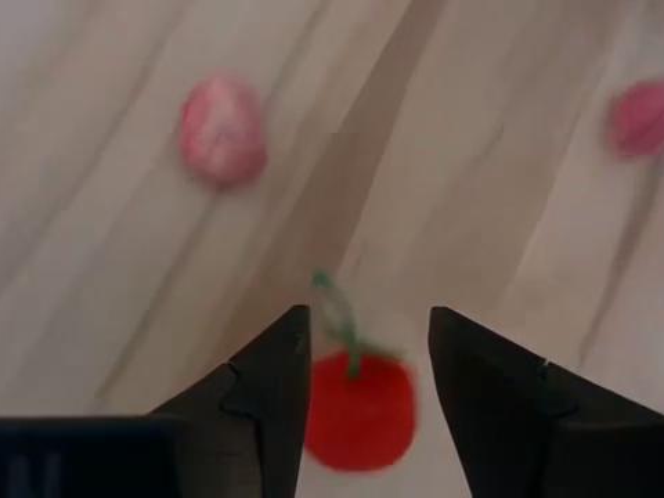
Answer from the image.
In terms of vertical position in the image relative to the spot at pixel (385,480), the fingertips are further up.
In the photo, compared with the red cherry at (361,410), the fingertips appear higher.
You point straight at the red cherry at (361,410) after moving 0.1 centimetres left and 3.1 centimetres down.
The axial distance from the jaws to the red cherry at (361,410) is 1.0 centimetres.
